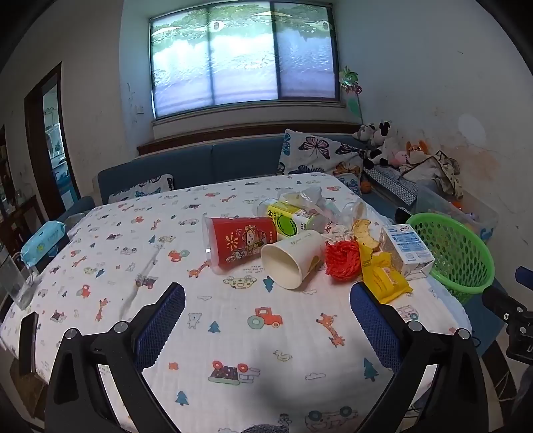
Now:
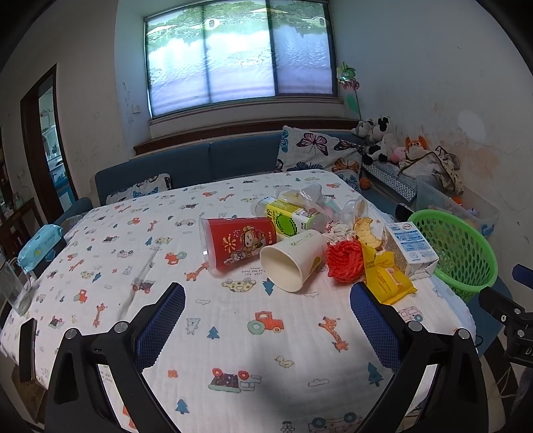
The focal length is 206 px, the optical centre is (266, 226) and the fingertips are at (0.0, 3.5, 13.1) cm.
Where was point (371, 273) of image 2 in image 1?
[368, 272]
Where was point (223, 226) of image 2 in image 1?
[226, 225]
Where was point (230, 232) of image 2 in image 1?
[232, 231]
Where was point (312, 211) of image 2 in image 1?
[312, 212]
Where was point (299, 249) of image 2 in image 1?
[298, 249]
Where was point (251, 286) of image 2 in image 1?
[251, 283]
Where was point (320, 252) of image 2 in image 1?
[319, 252]
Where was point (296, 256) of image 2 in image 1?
[296, 255]
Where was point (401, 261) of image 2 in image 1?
[397, 261]
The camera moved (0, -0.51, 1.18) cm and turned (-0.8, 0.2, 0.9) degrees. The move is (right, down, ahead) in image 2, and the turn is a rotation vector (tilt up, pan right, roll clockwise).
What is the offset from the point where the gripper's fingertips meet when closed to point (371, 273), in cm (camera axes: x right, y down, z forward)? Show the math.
Same point in image 1: (368, 272)
Lens distortion: too large to triangulate
Depth by eye ≈ 23.1 cm
Right of the camera ≈ 13.4 cm
Down from the camera ≈ 5.9 cm
From the fingertips = (right, down, depth) - fingertips = (13.4, 5.9, 23.1) - (0.0, 3.5, 13.1) = (13.4, 2.4, 10.0) cm
Between the fingers? no
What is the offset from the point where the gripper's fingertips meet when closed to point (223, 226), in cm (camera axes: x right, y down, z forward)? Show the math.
Same point in image 1: (226, 225)
Lens distortion: small
Corrected for the turn = (226, 225) rotated by (0.8, -0.2, -0.9) degrees = (225, 223)
Shift in y = 223 - 226 = -3 px, too small to triangulate
Depth by eye ≈ 29.4 cm
Right of the camera = (x - centre x) · depth / focal length = (223 - 266) · 29.4 / 206 = -6.1 cm
Down from the camera = (y - centre y) · depth / focal length = (226 - 226) · 29.4 / 206 = 0.0 cm
From the fingertips = (right, down, depth) - fingertips = (-6.1, 0.0, 29.4) - (0.0, 3.5, 13.1) = (-6.1, -3.5, 16.3) cm
Between the fingers? no
